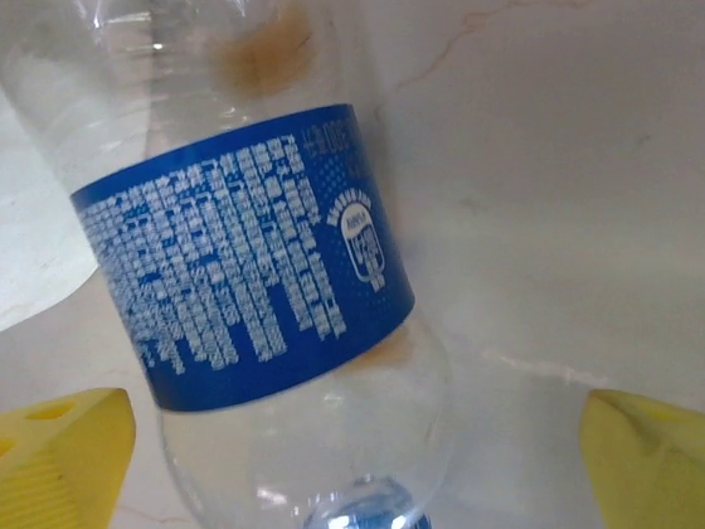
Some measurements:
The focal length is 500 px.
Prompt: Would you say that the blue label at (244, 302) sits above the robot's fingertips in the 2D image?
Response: yes

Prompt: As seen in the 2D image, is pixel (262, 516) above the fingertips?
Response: no

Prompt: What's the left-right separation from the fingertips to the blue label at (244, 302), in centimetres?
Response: left by 1.8 cm

